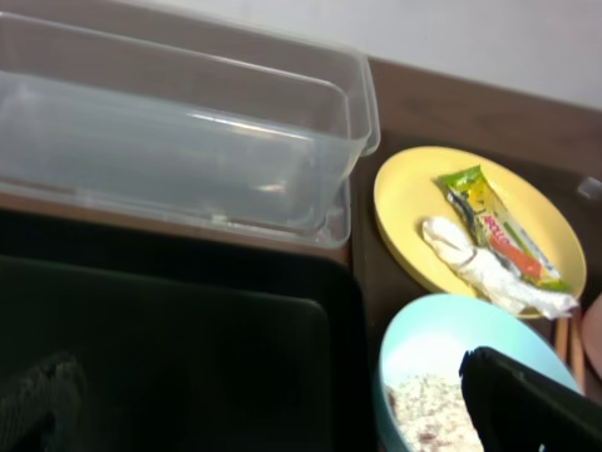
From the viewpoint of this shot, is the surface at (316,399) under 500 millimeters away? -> yep
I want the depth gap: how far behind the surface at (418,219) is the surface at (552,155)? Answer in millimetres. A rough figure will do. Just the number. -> 134
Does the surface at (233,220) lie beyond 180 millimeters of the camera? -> yep
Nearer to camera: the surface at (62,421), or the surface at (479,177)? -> surface at (62,421)
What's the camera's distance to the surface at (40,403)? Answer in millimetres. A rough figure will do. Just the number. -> 78
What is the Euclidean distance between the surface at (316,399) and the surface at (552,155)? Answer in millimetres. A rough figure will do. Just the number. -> 427
